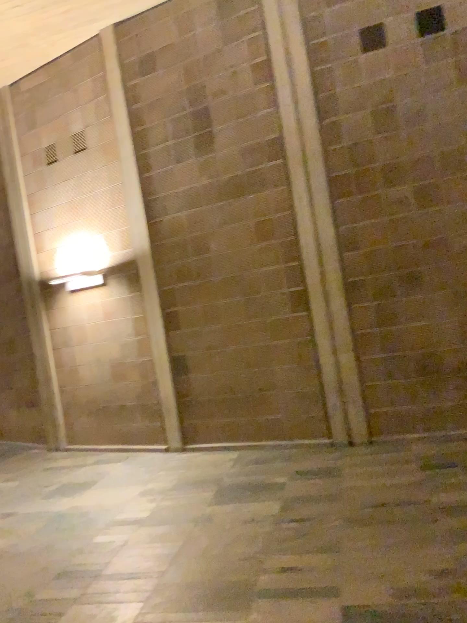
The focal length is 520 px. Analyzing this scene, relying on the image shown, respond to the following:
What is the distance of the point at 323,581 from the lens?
269 centimetres

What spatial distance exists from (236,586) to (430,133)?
399cm

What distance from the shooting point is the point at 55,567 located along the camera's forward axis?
337 cm

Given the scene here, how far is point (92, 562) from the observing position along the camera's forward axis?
3.35 meters

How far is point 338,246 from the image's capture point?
4.92m

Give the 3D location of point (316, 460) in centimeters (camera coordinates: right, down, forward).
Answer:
(76, 141, 469)

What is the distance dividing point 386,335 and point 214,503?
2.19 meters

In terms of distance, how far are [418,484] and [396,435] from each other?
44.0 inches

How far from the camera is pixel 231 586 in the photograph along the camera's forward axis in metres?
2.79

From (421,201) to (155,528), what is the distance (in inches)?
140

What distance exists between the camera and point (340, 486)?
13.0 ft

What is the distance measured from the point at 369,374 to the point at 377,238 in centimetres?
129

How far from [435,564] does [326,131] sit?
377 cm

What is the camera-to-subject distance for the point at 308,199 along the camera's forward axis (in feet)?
16.3

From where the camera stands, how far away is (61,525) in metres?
4.06

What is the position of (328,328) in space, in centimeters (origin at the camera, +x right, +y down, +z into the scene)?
(93, 23, 498)

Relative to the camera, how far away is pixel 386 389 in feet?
16.0

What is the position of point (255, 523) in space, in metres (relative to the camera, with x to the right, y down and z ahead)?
(0.16, 1.50, 3.55)
